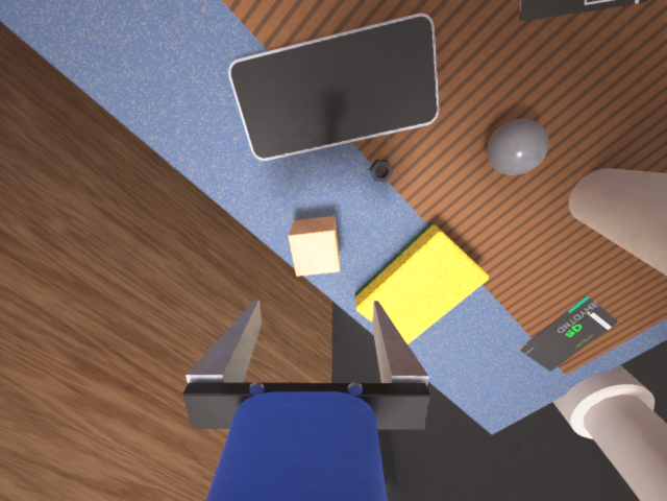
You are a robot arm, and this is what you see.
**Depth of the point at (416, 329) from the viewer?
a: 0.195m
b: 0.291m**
b

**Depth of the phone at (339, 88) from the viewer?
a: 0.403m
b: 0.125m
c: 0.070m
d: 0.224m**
d

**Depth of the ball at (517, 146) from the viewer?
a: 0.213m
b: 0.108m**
a

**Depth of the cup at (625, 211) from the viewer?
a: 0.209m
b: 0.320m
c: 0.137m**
a

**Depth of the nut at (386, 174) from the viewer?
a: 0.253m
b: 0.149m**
a

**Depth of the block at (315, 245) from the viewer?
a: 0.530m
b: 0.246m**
b

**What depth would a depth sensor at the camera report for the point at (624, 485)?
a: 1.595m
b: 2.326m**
a

